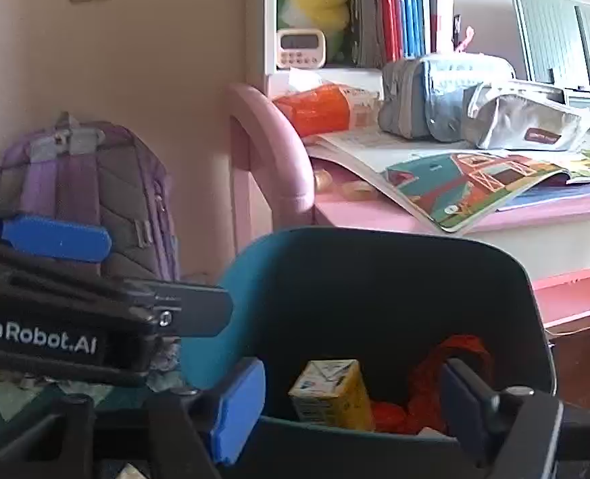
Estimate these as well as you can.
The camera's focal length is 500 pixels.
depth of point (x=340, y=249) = 16.7 in
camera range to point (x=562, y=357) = 51.8 in
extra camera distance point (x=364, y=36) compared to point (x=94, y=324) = 24.8 in
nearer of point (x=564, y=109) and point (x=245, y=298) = point (x=245, y=298)
